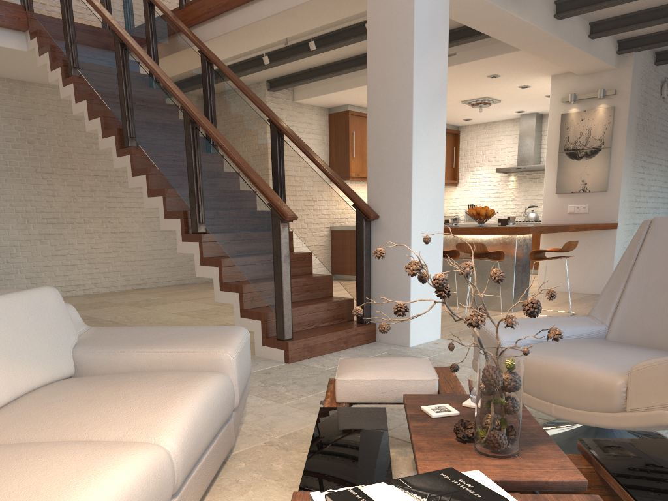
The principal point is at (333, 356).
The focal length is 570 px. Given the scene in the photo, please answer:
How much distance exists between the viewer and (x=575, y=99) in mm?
7225

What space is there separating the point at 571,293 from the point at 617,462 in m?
6.62

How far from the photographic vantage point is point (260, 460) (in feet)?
8.05

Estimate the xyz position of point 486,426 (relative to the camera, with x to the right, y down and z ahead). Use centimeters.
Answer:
(40, 18, 148)

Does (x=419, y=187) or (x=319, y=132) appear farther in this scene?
(x=319, y=132)

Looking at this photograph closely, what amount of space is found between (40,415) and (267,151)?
4032 mm

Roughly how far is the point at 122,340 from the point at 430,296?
281cm

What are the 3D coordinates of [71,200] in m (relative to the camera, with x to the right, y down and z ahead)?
(-3.75, -2.22, 8.12)

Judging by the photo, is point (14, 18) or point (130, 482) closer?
point (130, 482)

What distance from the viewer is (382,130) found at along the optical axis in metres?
4.40

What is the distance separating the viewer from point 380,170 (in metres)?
4.48

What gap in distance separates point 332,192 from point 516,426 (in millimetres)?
3700

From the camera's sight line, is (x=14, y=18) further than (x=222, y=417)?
Yes

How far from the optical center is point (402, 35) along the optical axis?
414 cm

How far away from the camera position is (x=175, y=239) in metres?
9.40

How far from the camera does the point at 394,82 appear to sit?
425 cm

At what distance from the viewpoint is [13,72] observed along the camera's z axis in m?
7.03

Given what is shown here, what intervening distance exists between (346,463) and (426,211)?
326cm

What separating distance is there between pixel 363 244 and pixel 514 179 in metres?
7.41

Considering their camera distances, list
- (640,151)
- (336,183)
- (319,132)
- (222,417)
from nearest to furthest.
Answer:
1. (222,417)
2. (336,183)
3. (640,151)
4. (319,132)

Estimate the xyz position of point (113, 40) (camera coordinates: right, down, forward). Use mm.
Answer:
(-1966, -2812, 5064)

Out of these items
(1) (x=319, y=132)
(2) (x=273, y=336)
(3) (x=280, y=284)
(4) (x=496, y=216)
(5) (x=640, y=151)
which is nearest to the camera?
(3) (x=280, y=284)

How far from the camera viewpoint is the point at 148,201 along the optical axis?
5055 mm
